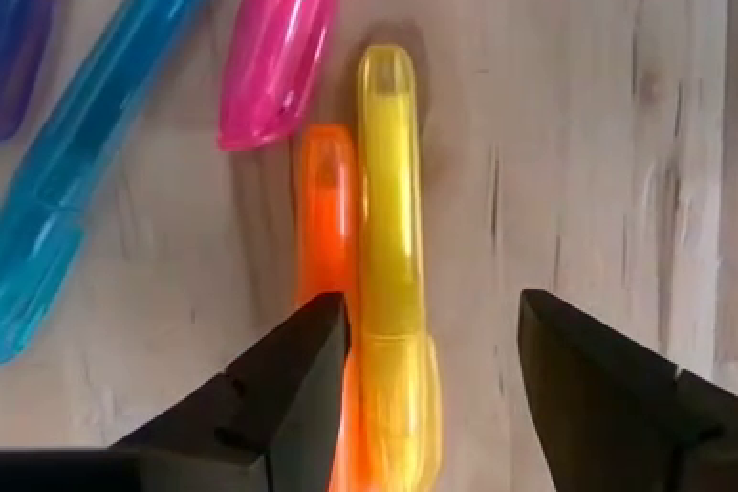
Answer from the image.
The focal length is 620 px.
From the jaws, how far left or right is the orange marker at (325,228)? Answer in a sentence. The arm's lateral step to align the jaws with the orange marker at (325,228) is 0.020 m left.
gripper cam: up or down to line up with the orange marker at (325,228)? Answer in a sentence. Seen from the hand camera, aiming at the orange marker at (325,228) calls for a shift up.
